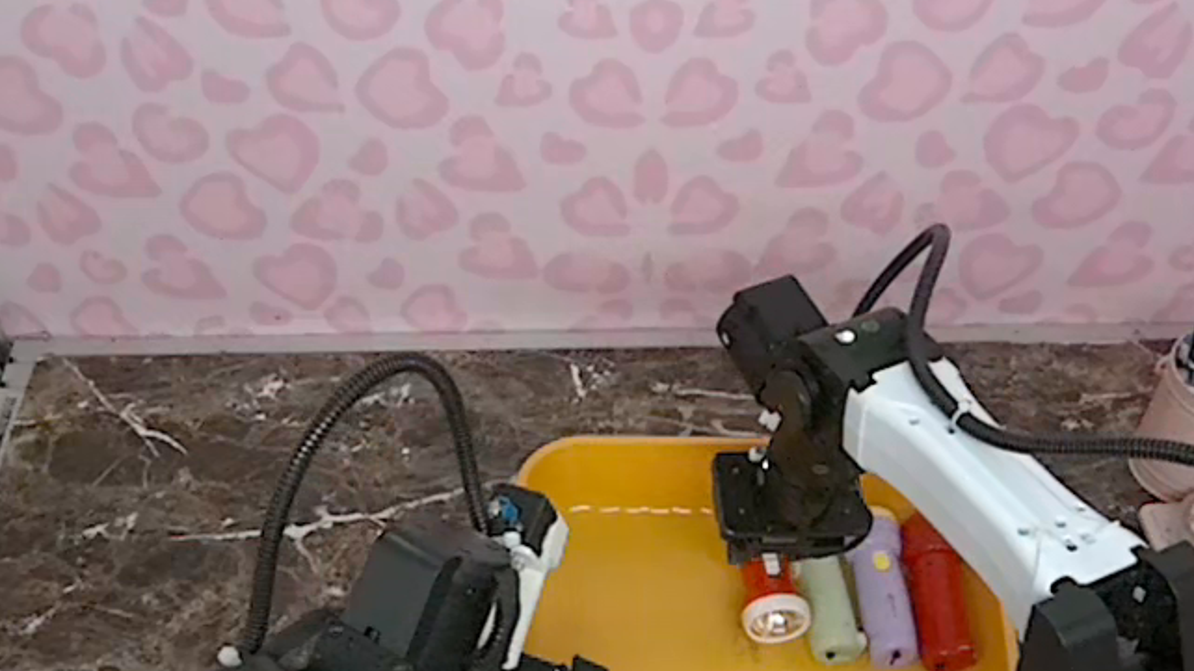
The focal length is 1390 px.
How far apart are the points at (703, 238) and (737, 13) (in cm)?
20.8
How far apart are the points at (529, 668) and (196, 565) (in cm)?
45.2
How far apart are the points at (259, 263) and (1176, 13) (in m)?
0.758
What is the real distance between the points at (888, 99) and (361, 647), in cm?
68.1
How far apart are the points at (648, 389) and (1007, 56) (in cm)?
39.0
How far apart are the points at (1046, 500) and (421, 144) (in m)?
0.615
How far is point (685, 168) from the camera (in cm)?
113.6
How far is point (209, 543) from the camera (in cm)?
110.3
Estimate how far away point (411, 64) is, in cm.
106.1
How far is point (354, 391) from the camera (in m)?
0.616
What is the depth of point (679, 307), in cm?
124.6
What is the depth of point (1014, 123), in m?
1.105
